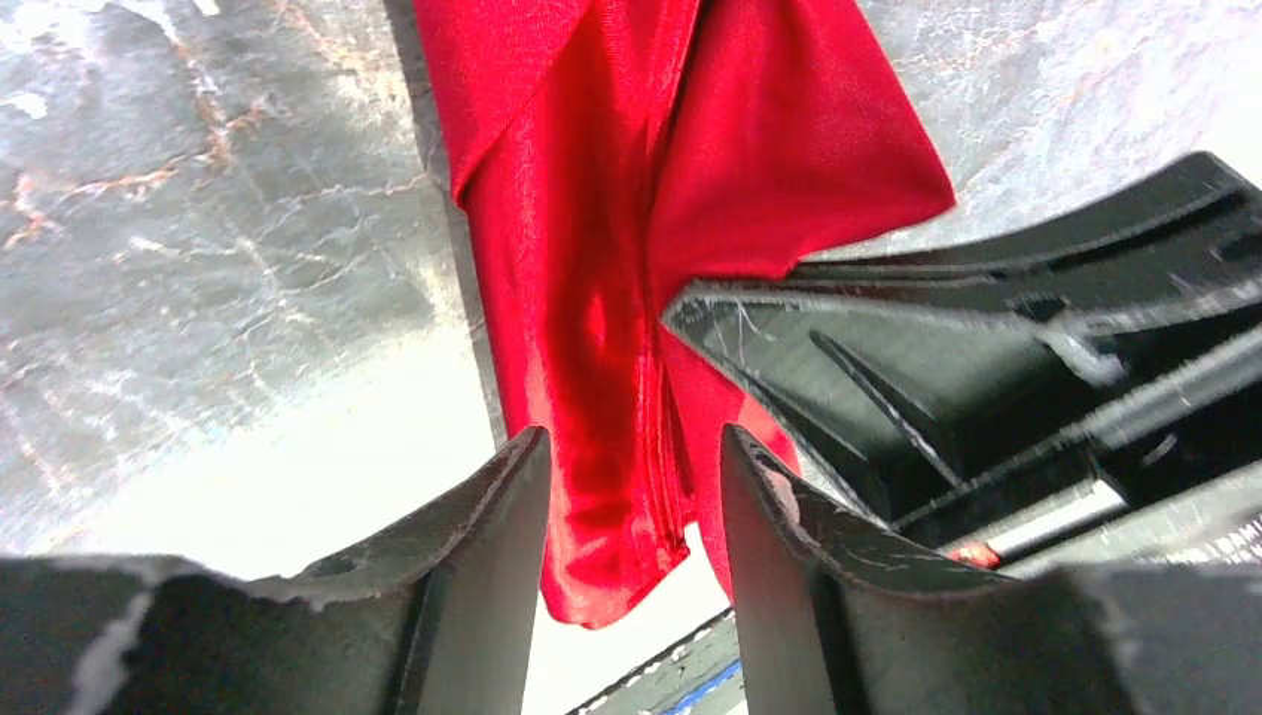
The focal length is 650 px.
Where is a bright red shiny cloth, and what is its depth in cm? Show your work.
Location: (685, 145)
Endpoints: (488, 318), (923, 220)
Apparent span = sqrt((923 - 488)^2 + (318 - 220)^2) = 446 px
True span ≈ 11.0 cm
Distance = focal length * true span / apparent span = 650 * 11.0 / 446 = 16.0 cm
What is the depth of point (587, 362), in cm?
18.7
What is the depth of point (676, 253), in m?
0.160
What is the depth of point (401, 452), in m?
0.177
